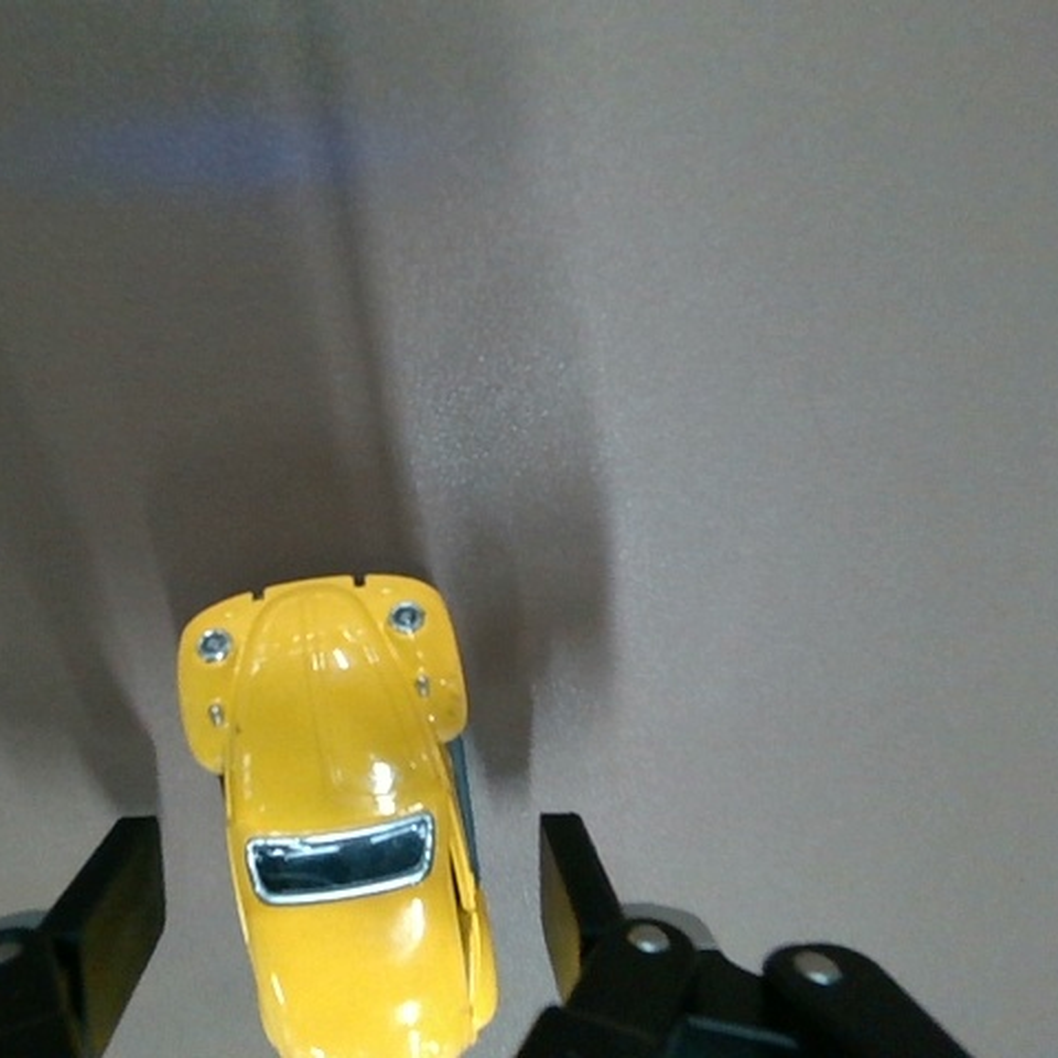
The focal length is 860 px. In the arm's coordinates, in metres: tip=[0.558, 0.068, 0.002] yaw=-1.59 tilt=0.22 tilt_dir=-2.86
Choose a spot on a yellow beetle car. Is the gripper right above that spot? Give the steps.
Yellow beetle car: at (342, 847)
Spot straight below the gripper: (352, 842)
Gap right in the picture ≈ -0.001 m
Gap up in the picture ≈ 0.016 m
Picture right, in the arm's axes = (cos(yaw), sin(yaw)) = (cos(-1.59), sin(-1.59)) = (-0.019, -1.000)
Picture up, in the arm's axes = (-sin(yaw), cos(yaw)) = (1.000, -0.019)
Move = gap right · picture right + gap up · picture up = -0.001 · (-0.019, -1.000) + 0.016 · (1.000, -0.019) = (0.016, 0.001) m
New position = tip + move = (0.558, 0.068) + (0.016, 0.001) = (0.574, 0.069) m
Length of the move = √(0.016² + 0.001²) = 0.016 m
Lined up (within 0.02 m)? 0.016 < 0.02, so yes
